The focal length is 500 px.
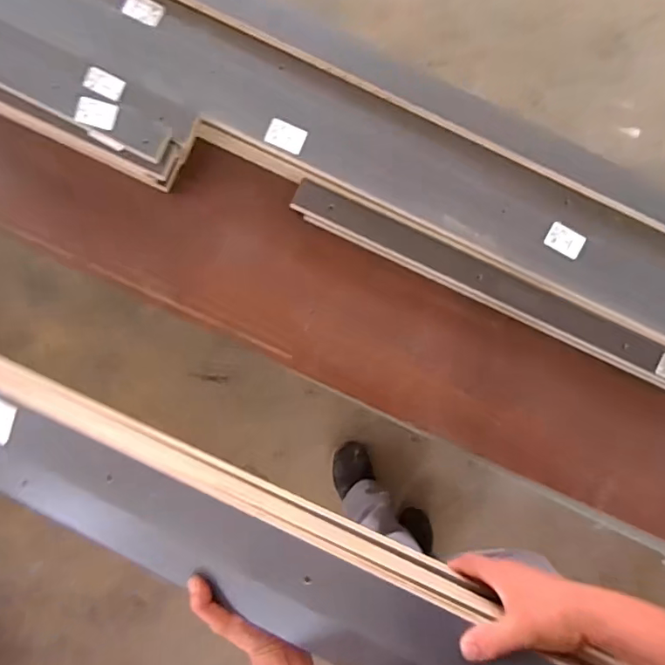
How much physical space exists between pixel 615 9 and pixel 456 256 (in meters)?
0.79

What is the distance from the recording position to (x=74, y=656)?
3.924 feet

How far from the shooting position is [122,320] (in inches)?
46.95

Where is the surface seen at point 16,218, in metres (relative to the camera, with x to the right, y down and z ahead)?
(-0.567, -0.200, 0.898)

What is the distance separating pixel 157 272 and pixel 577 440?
810mm

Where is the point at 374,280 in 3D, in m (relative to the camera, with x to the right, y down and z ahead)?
(0.074, -0.088, 0.920)

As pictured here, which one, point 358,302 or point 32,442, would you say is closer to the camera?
point 32,442

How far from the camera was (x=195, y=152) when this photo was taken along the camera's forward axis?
91.9 cm

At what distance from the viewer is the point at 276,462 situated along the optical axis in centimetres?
119.8

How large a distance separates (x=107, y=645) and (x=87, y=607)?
0.393 feet

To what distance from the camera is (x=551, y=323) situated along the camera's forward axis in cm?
88.1

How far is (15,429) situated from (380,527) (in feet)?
2.28

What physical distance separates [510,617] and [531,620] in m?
0.02

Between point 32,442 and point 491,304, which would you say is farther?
point 491,304

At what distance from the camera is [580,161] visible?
903 millimetres

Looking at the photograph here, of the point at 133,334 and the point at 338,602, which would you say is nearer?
the point at 338,602

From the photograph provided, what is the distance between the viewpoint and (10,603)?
4.033ft

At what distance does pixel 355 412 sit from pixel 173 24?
84.3cm

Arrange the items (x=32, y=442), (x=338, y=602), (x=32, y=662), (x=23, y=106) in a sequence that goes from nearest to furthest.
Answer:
(x=338, y=602)
(x=32, y=442)
(x=23, y=106)
(x=32, y=662)

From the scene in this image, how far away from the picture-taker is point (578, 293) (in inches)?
34.70

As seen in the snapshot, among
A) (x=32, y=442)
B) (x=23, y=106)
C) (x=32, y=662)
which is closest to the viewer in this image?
(x=32, y=442)

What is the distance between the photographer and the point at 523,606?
0.40m

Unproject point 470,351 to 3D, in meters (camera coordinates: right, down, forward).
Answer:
(0.246, 0.038, 0.915)
